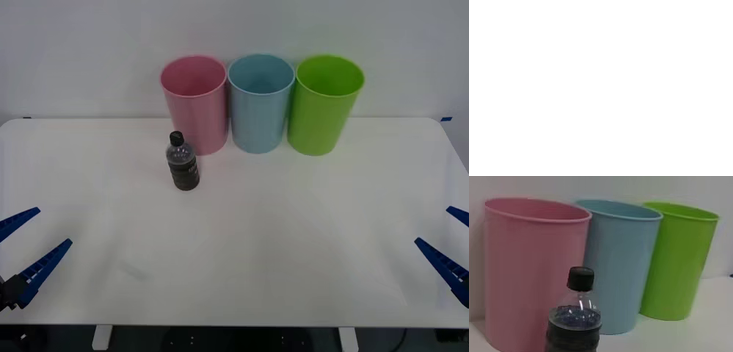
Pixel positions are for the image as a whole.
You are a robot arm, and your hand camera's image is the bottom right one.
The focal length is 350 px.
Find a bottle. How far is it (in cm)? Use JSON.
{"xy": [571, 344], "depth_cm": 42.0}
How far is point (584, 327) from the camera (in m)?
0.42
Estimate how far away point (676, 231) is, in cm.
66.2
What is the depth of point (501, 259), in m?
0.49
